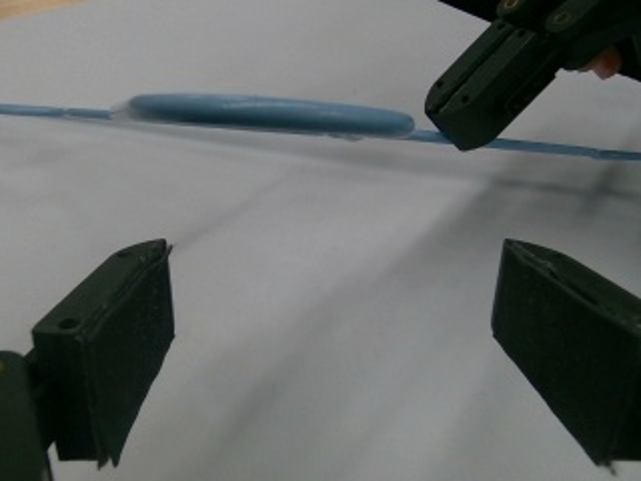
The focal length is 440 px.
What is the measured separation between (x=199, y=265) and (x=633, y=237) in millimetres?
232

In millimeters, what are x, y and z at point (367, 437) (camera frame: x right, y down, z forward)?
(16, 70, 154)

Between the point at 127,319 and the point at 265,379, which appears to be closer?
the point at 127,319

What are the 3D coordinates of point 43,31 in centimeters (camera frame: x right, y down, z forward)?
(-20.0, -15.1, 29.7)

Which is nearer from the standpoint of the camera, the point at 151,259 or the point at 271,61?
the point at 151,259

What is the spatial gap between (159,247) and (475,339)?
145 mm

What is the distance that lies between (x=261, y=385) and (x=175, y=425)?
0.03 metres

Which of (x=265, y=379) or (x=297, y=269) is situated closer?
(x=265, y=379)

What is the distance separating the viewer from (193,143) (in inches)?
9.53

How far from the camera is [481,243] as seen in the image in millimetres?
227

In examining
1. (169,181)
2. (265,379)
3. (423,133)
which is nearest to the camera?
(265,379)

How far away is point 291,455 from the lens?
0.479ft

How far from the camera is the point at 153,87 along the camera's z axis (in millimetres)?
273

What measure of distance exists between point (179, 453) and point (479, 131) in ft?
0.50

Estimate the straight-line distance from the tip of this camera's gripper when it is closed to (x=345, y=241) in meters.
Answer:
0.10

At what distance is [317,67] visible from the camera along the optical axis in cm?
31.9

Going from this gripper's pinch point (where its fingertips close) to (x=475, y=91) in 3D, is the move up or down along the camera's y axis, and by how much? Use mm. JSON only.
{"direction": "up", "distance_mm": 58}

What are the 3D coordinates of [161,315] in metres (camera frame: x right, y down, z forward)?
(-0.034, 0.016, 0.090)

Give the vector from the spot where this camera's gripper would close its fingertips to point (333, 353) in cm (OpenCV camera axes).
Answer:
(0.4, 3.7, 5.9)

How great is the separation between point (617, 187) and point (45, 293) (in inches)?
12.46

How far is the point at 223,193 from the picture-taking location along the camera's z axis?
0.22m

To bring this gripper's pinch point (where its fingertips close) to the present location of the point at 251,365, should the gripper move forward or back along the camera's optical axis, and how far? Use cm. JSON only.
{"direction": "forward", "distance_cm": 5.0}

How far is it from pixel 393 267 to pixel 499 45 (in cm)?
10.0

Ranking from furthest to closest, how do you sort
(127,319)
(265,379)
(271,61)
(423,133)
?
(271,61) → (423,133) → (265,379) → (127,319)

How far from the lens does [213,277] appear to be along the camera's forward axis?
0.612ft

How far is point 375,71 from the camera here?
12.88 inches

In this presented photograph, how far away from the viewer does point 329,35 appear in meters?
0.36
